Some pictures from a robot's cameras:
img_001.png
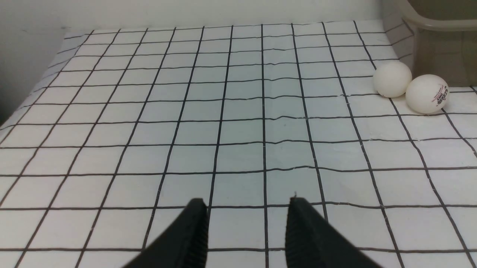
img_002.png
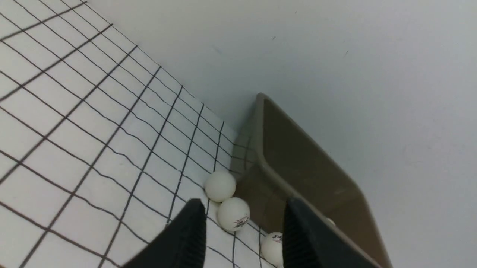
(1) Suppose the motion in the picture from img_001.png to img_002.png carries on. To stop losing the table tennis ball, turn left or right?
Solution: Left.
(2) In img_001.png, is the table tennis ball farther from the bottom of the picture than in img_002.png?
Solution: Yes.
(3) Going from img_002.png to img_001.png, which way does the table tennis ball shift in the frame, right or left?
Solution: Right.
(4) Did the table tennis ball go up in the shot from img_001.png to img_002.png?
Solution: No.
